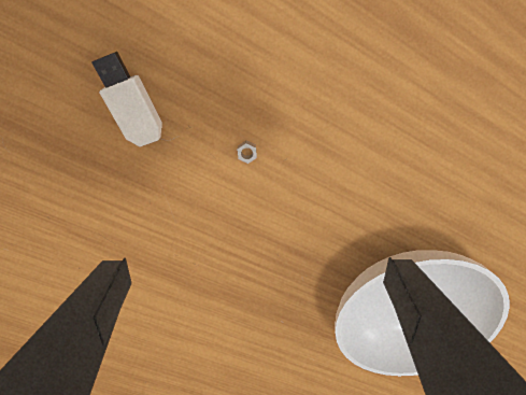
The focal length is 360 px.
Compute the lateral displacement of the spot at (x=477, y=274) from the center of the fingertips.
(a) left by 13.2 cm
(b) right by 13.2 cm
(b)
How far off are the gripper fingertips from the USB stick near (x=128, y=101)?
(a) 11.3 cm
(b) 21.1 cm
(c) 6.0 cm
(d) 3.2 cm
(a)
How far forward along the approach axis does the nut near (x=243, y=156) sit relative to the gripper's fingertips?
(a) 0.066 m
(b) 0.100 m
(b)
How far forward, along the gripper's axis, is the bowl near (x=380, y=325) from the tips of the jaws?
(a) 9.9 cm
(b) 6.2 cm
(a)
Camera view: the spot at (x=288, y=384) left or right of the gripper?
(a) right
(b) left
(a)
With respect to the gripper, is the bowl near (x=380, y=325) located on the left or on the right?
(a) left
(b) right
(b)
